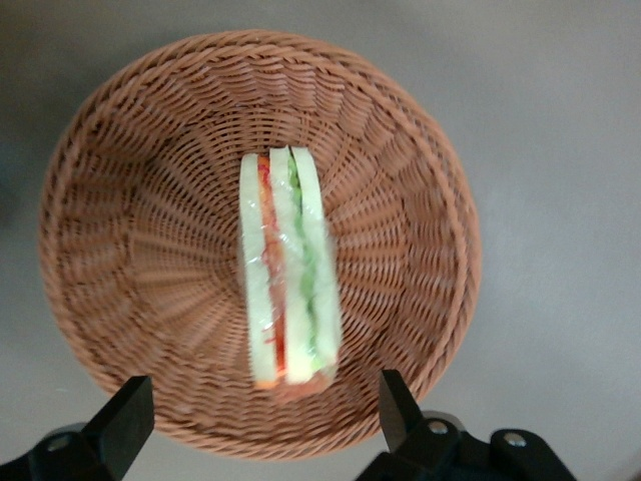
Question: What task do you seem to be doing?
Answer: Picking up or placing a sandwich in a basket, it seems

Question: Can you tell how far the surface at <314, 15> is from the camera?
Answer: 26.8 cm

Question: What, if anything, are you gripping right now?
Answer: Nothing visible

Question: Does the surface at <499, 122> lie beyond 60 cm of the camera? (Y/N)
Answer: N

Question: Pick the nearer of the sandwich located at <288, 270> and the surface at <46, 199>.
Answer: The sandwich located at <288, 270>

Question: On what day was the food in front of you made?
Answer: I can't tell from the photo what day it was made.

